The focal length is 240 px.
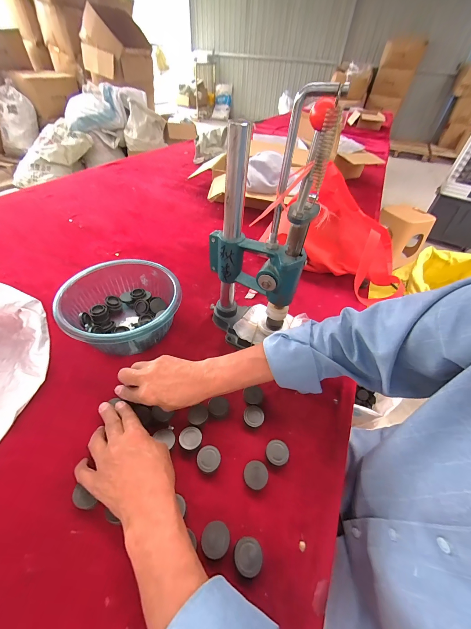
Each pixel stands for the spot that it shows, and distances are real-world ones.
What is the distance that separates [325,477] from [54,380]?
1.496 ft

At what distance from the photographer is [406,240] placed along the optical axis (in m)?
1.81

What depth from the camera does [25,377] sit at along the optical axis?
1.323ft

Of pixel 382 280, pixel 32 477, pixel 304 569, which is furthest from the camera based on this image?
pixel 382 280

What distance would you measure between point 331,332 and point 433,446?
16.1 cm

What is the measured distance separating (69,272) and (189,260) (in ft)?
0.97

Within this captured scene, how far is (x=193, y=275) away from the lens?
0.64 meters

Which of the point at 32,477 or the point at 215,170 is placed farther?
the point at 215,170

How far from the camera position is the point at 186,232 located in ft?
2.62

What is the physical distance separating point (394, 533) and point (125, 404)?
0.38 meters

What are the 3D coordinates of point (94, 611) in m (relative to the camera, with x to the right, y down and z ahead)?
(-0.146, 0.307, 0.251)

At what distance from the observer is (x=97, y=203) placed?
0.89 meters

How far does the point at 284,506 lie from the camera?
0.32 meters

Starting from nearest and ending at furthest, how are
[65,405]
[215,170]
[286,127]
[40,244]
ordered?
[65,405]
[40,244]
[215,170]
[286,127]

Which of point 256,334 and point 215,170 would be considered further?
point 215,170

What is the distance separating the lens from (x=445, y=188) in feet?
6.91

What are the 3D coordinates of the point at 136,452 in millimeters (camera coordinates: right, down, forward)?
(-119, 165, 289)

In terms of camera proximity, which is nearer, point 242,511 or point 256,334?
point 242,511

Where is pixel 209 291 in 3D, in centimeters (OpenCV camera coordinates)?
(-6.6, -5.7, 60.4)

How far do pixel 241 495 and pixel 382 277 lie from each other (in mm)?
554

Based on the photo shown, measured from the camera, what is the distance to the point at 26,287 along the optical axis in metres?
0.56

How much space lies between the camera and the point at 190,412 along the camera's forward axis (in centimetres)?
37.5

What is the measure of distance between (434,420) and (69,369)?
1.750 feet
